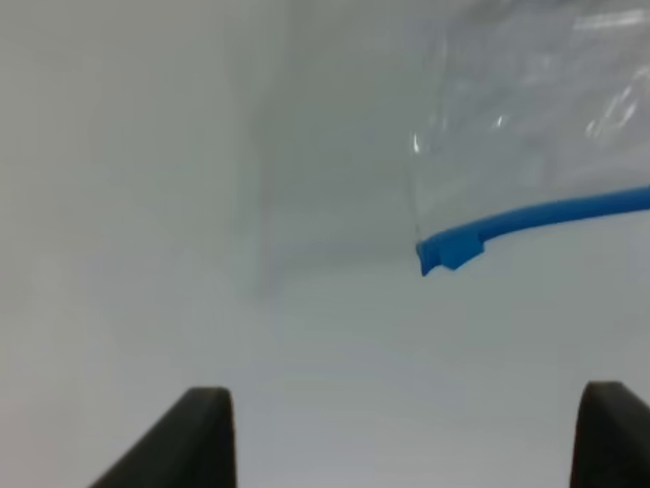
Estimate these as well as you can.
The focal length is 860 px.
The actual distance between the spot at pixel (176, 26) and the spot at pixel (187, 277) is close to 0.075 m.
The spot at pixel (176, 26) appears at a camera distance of 0.262 m.
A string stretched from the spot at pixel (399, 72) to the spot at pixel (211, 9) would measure 0.059 m.
